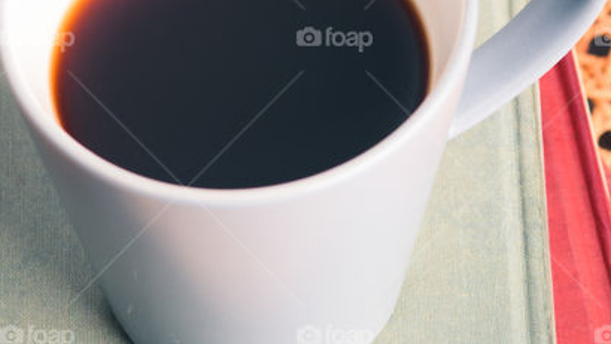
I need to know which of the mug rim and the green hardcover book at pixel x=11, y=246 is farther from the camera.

the green hardcover book

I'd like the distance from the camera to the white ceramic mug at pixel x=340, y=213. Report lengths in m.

0.405 m

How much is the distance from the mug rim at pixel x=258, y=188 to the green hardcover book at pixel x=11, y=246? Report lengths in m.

0.087 m

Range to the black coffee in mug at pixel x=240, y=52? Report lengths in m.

0.444 m

